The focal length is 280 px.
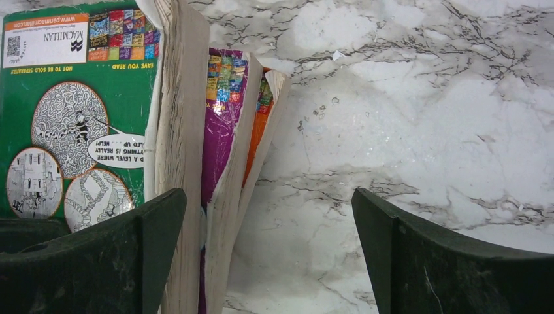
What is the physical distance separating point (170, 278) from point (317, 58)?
194mm

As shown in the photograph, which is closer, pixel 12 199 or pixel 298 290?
pixel 12 199

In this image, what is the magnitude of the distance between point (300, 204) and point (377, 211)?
13.2 cm

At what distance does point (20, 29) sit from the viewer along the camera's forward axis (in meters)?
0.17

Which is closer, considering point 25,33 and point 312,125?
point 25,33

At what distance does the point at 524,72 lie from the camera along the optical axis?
220 millimetres

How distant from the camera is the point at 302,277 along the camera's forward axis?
242 millimetres

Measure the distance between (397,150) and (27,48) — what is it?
0.862 ft

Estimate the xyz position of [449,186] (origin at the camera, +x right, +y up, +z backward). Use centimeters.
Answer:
(13.8, -2.2, -22.8)

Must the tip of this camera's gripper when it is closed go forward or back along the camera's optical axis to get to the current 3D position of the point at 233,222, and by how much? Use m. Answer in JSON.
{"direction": "forward", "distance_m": 0.028}

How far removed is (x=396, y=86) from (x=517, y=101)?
94 mm

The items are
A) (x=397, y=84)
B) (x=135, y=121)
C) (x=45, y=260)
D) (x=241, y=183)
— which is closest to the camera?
(x=45, y=260)

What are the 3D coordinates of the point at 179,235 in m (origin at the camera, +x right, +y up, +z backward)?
(-0.053, -0.041, -0.150)

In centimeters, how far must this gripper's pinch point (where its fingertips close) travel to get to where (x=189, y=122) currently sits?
5.7

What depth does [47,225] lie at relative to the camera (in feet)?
0.49

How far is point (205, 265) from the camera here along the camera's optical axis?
0.17 metres

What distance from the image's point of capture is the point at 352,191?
0.775 feet

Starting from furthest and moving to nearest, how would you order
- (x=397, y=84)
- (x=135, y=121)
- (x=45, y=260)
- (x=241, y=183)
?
(x=397, y=84)
(x=241, y=183)
(x=135, y=121)
(x=45, y=260)

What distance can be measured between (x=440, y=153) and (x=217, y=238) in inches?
7.30

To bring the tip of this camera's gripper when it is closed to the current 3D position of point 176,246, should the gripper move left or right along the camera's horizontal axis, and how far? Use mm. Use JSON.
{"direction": "left", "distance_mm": 47}

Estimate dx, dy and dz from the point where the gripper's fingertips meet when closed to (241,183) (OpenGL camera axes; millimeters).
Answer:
(-17, 3, -26)

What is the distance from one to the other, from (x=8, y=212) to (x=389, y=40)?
0.29 m

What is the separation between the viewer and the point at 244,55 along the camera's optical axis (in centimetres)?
16.2

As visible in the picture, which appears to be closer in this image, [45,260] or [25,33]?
[45,260]

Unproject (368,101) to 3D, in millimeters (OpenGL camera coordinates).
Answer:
(74, 47, -233)

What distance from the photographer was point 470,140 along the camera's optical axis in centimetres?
22.5

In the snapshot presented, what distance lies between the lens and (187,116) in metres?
0.15
